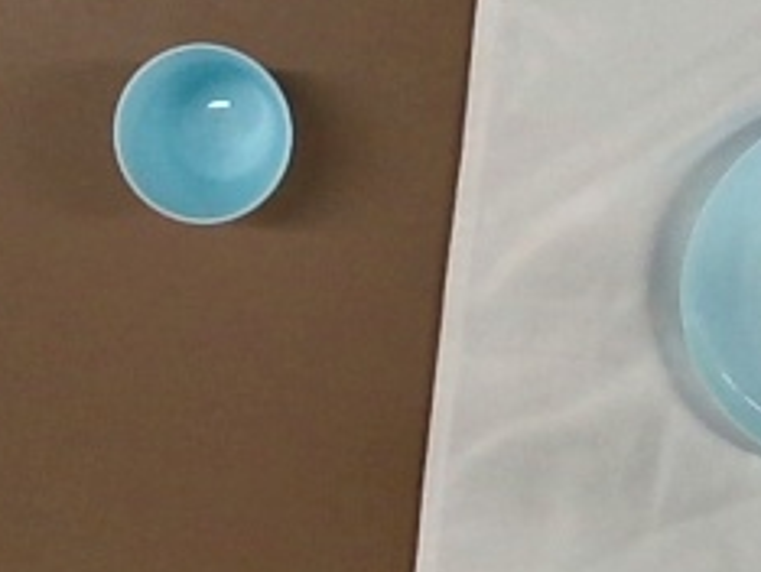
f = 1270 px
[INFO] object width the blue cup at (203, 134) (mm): 86
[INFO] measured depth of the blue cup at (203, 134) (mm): 615
